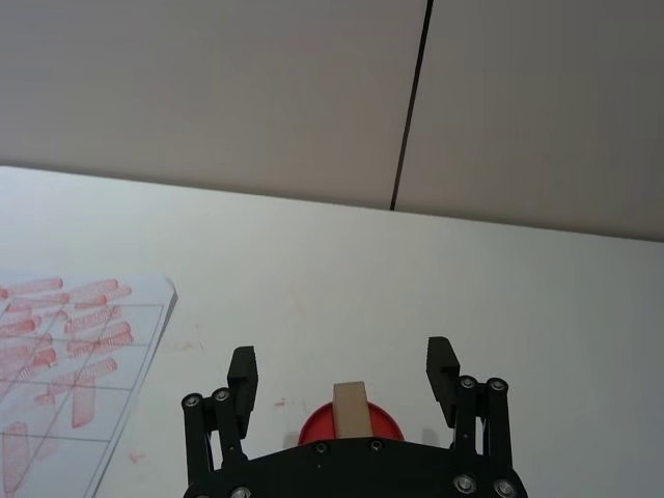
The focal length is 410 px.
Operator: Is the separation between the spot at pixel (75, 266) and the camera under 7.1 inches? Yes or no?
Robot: No
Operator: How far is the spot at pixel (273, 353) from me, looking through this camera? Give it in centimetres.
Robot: It's about 30.3 centimetres away.
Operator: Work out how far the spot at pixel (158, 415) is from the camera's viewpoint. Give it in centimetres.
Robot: I'd estimate 26.4 centimetres.
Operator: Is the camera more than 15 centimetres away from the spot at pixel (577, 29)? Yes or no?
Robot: Yes
